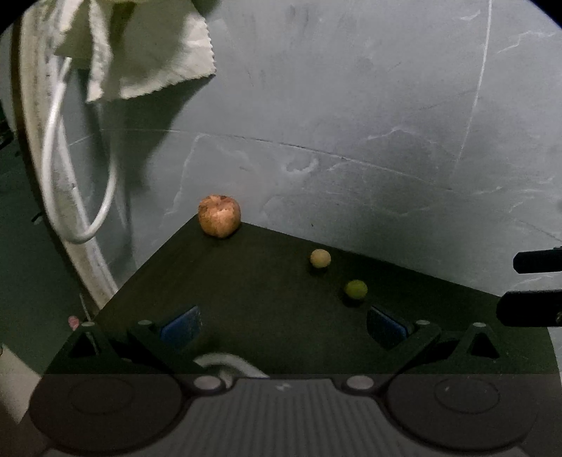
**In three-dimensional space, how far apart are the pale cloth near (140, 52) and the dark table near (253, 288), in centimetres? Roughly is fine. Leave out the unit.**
35

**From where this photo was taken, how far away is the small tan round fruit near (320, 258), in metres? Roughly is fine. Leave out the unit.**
0.34

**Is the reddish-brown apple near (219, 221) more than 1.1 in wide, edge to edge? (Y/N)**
Y.

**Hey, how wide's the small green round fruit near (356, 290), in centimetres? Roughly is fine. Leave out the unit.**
3

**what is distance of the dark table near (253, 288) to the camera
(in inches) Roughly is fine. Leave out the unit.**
12

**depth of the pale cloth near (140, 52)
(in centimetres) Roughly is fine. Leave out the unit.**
23

